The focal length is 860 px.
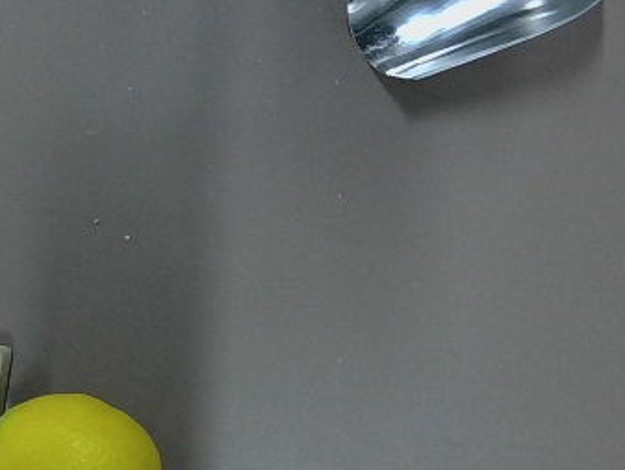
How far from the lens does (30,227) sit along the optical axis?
0.462 m

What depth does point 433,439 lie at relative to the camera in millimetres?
459

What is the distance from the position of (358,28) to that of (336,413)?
0.668 feet

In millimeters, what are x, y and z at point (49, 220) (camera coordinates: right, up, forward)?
(-144, 8, 463)

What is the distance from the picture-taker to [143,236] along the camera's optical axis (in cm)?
46.2

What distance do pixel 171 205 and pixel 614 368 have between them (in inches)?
9.68

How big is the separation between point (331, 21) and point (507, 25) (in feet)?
0.308

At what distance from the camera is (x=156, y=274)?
462 millimetres

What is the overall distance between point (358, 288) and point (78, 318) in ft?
0.496

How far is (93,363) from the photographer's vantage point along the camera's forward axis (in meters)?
0.459

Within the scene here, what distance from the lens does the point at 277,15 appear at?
18.44 inches

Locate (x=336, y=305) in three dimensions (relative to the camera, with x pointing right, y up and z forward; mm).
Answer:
(12, -37, 461)

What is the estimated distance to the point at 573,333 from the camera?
0.462 m

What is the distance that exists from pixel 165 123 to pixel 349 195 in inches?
4.26

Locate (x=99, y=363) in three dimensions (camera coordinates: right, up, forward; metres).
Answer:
(-0.114, -0.068, 0.459)

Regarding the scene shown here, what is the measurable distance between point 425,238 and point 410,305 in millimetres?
36

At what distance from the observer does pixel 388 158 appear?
1.525 ft

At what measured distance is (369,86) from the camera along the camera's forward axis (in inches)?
18.38
